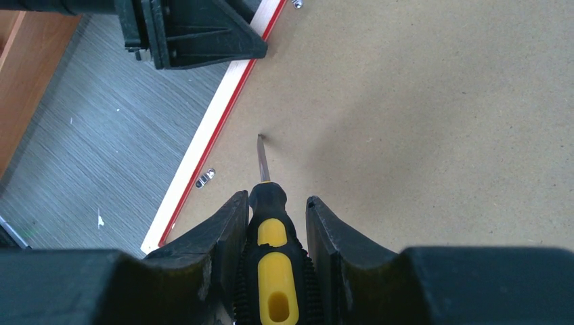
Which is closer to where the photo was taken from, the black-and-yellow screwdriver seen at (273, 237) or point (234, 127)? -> The black-and-yellow screwdriver seen at (273, 237) is closer.
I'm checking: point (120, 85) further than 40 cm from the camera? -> No
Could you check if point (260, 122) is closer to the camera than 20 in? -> Yes
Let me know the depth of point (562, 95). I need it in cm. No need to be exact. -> Roughly 20 cm.
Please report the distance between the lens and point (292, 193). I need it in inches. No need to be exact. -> That's 10 in.
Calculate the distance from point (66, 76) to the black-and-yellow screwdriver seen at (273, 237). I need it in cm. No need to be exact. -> Close to 36 cm.
